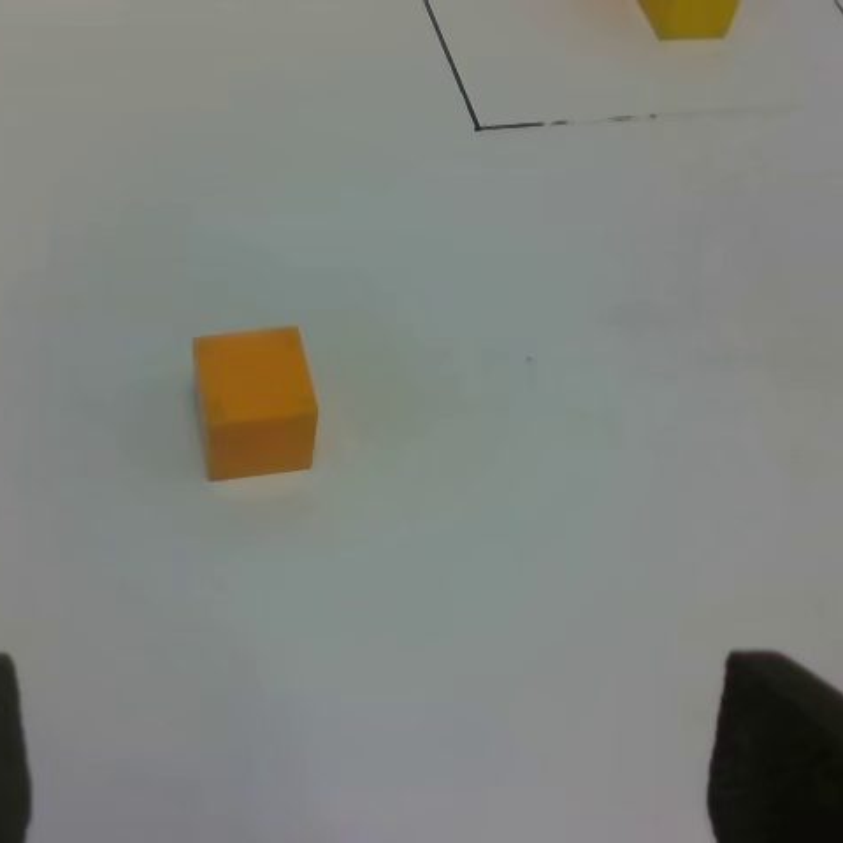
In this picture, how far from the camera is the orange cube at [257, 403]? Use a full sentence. Seen from the camera, the orange cube at [257, 403] lies at a depth of 37.1 cm.
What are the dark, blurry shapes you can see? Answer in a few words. Probably your gripper's fingers
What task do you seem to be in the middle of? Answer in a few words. Probably picking up or moving blocks
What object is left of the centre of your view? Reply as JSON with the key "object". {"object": "orange cube"}
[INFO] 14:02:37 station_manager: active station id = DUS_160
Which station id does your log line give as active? The active station id is DUS_160.
